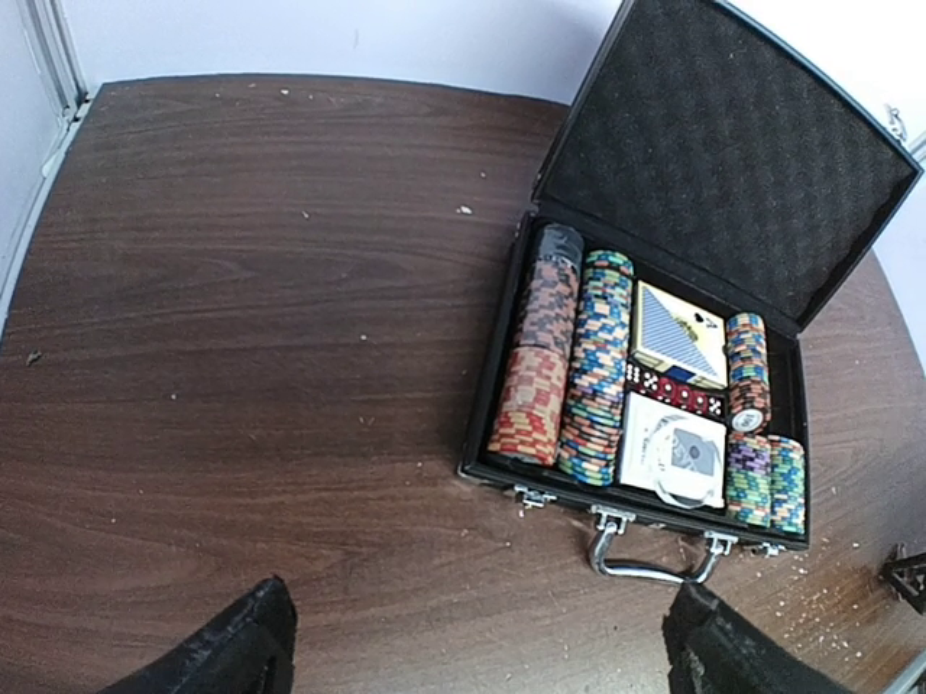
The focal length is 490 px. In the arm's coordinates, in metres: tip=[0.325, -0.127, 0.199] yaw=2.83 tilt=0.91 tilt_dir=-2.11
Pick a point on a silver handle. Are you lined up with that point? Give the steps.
Silver handle: pixel (643, 573)
Spot straight below the gripper: (387, 592)
Gap right in the image ≈ 0.167 m
Gap up in the image ≈ 0.009 m
Image right, in the arm's axes = (cos(yaw), sin(yaw)) = (cos(2.83), sin(2.83)) = (-0.952, 0.307)
Image up, in the arm's axes = (-sin(yaw), cos(yaw)) = (-0.307, -0.952)
Move = gap right × image right + gap up × image up = 0.167 × (-0.952, 0.307) + 0.009 × (-0.307, -0.952) = (-0.162, 0.043) m
Target = tip + move = (0.325, -0.127) + (-0.162, 0.043) = (0.163, -0.084) m
Distance to move = √((-0.162)² + 0.043²) = 0.168 m
Lined up (within 0.02 m)? 0.168 ≥ 0.02, so no
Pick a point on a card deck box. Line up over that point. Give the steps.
Card deck box: pixel (673, 448)
Spot straight below the gripper: (387, 592)
Gap right in the image ≈ 0.183 m
Gap up in the image ≈ 0.090 m
Image right, in the arm's axes = (cos(yaw), sin(yaw)) = (cos(2.83), sin(2.83)) = (-0.952, 0.307)
Image up, in the arm's axes = (-sin(yaw), cos(yaw)) = (-0.307, -0.952)
Move = gap right × image right + gap up × image up = 0.183 × (-0.952, 0.307) + 0.090 × (-0.307, -0.952) = (-0.202, -0.029) m
Target = tip + move = (0.325, -0.127) + (-0.202, -0.029) = (0.123, -0.156) m
Distance to move = √((-0.202)² + (-0.029)²) = 0.204 m
Lined up before the move (within 0.02 m)? 0.204 ≥ 0.02, so no
